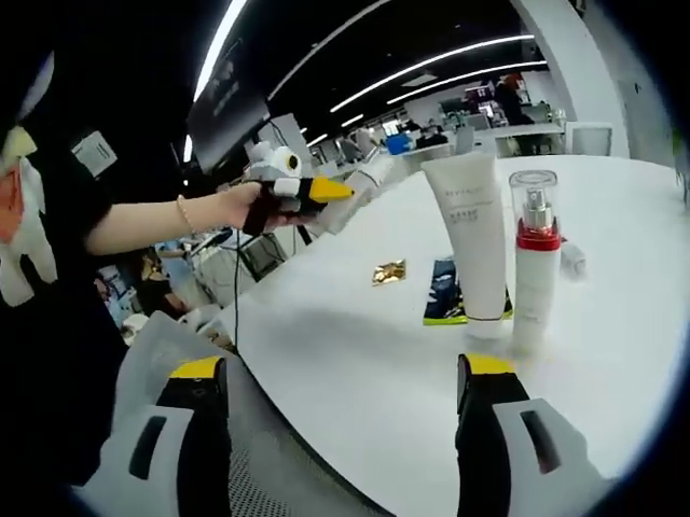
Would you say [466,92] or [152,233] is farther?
[466,92]

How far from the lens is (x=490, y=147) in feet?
5.475

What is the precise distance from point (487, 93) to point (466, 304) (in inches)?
211.24

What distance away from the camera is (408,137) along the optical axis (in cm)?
248.0

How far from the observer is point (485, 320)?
19.2 centimetres

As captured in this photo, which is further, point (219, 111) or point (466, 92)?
point (466, 92)

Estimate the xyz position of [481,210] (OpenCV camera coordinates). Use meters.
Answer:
(0.106, -0.037, 0.147)

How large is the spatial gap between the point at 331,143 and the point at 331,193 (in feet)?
19.007

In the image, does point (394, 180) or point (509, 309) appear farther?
point (394, 180)

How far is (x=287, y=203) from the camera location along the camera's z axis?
0.301m

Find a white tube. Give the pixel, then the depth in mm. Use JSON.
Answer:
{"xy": [471, 241], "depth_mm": 163}

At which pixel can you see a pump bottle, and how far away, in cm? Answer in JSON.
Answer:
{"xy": [536, 259], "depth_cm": 11.8}

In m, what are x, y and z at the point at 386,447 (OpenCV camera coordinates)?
(0.040, 0.170, 0.150)

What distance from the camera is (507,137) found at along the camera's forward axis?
1605 millimetres

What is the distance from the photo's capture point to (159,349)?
0.217 meters

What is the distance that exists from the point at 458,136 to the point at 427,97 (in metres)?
3.903

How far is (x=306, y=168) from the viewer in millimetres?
4173

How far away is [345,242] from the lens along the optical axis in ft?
2.116

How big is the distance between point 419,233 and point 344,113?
574.2 centimetres
